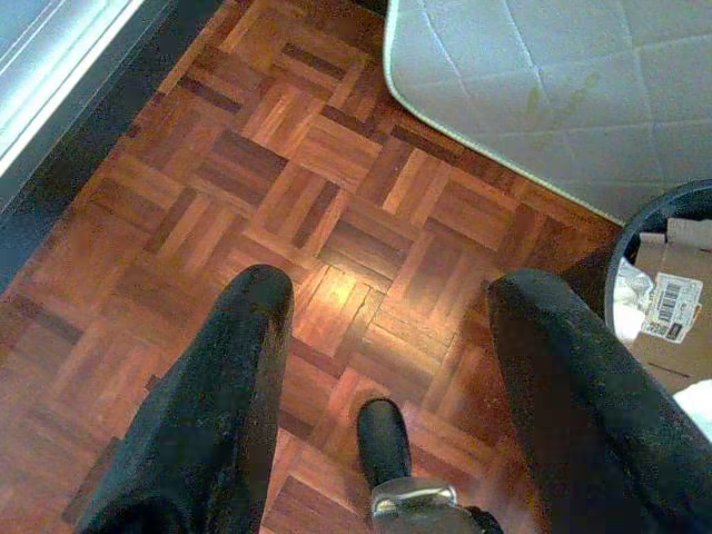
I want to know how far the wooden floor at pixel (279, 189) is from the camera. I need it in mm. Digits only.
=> 730
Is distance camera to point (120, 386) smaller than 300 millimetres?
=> No.
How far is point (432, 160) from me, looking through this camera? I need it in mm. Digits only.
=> 748
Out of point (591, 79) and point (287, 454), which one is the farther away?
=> point (287, 454)
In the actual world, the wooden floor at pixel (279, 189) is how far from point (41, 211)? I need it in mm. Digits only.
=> 350
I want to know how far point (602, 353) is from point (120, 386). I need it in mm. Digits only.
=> 710
